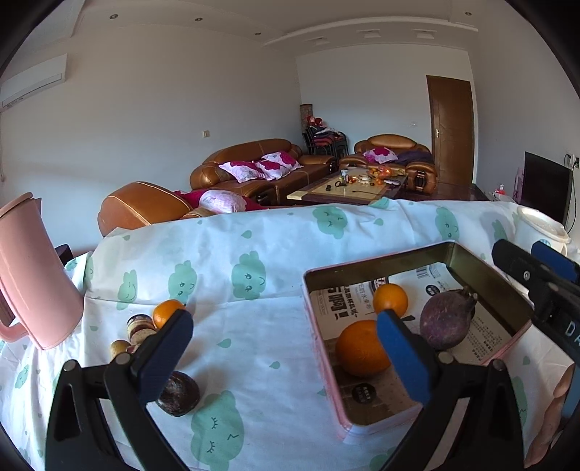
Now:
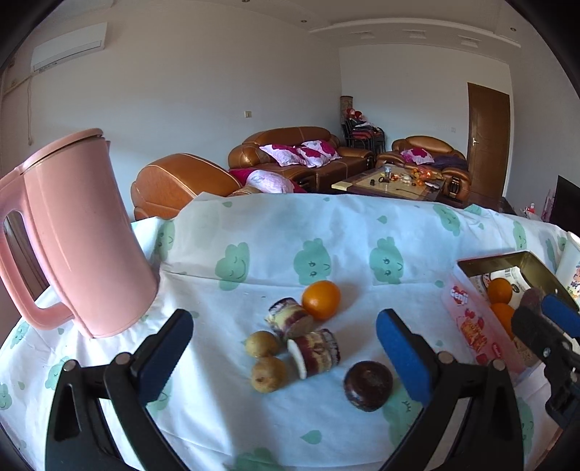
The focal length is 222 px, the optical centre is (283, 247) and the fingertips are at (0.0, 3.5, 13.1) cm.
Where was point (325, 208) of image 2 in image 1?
[197, 231]
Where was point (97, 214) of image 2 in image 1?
[33, 258]
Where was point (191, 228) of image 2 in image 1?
[103, 260]
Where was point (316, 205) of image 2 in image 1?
[190, 229]
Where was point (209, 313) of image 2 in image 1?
[104, 328]
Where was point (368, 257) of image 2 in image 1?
[230, 274]
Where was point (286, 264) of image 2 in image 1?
[162, 286]
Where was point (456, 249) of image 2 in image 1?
[340, 254]
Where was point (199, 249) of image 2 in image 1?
[108, 277]
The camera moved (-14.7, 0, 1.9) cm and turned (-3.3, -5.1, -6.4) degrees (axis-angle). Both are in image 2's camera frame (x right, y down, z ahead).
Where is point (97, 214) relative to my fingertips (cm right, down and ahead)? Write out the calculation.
In image 1: (33, 258)
Lens distortion: too large to triangulate
Depth by eye ≈ 15.7 cm
Right of the camera ≈ -18.0 cm
Down from the camera ≈ -3.2 cm
From the fingertips = (right, down, depth) - fingertips = (-18.0, -3.2, 15.7) - (0.0, 3.5, 13.1) = (-18.0, -6.7, 2.6) cm
Between the fingers? no
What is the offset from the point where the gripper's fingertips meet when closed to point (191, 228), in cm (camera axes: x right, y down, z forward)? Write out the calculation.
In image 1: (103, 260)
Lens distortion: too large to triangulate
Depth by eye ≈ 28.2 cm
Right of the camera ≈ -12.4 cm
Down from the camera ≈ -2.7 cm
From the fingertips = (right, down, depth) - fingertips = (-12.4, -2.7, 28.2) - (0.0, 3.5, 13.1) = (-12.4, -6.2, 15.1) cm
Between the fingers? no
